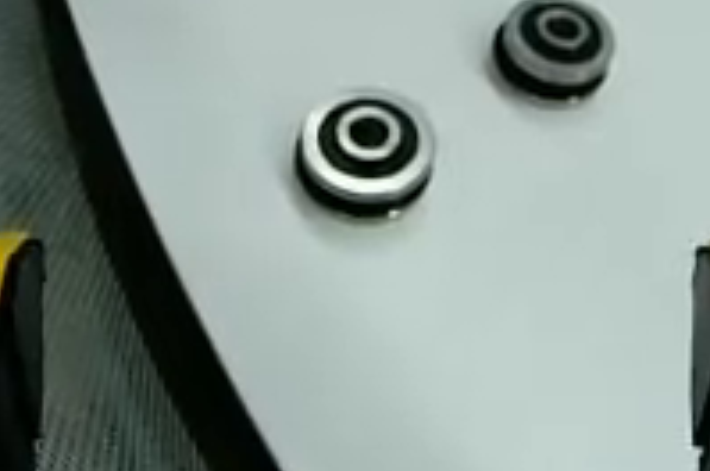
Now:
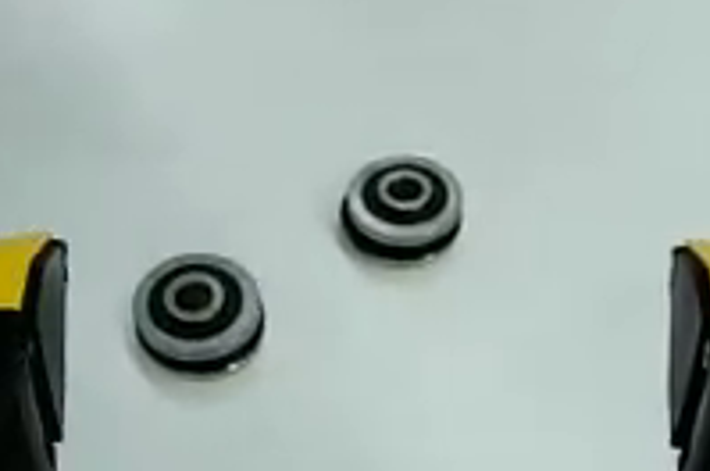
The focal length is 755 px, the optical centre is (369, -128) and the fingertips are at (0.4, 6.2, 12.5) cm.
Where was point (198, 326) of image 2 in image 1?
[365, 164]
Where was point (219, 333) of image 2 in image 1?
[389, 174]
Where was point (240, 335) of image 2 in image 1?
[407, 178]
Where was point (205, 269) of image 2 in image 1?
[371, 105]
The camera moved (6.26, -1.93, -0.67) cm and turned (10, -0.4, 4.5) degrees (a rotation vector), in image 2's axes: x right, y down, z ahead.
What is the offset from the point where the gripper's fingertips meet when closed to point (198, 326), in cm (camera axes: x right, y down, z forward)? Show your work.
Match in image 1: (365, 164)
Lens distortion: too large to triangulate
Estimated depth ≈ 20.0 cm
Right of the camera ≈ -5.3 cm
Down from the camera ≈ 14.1 cm
Offset = (right, down, depth) - fingertips = (-5.3, 14.1, 20.0) - (0.4, 6.2, 12.5) = (-5.7, 7.9, 7.5) cm
Between the fingers? no
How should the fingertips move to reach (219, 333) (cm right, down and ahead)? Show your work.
Match in image 1: (389, 174)
Lens distortion: too large to triangulate
Estimated depth ≈ 19.9 cm
Right of the camera ≈ -4.6 cm
Down from the camera ≈ 14.3 cm
Offset = (right, down, depth) - fingertips = (-4.6, 14.3, 19.9) - (0.4, 6.2, 12.5) = (-5.0, 8.1, 7.4) cm
Between the fingers? no
